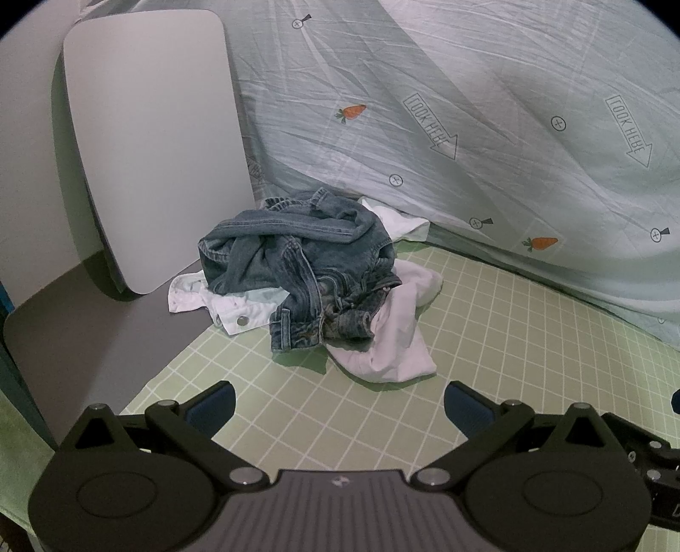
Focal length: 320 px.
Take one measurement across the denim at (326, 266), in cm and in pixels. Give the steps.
Physical size: about 29.0 cm
Edges: (209, 289), (394, 254)
Size in the image = sqrt((394 - 209)^2 + (289 - 254)^2) = 188 px
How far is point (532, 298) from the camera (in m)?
0.513
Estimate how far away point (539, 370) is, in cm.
39.2
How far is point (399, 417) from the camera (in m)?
0.345
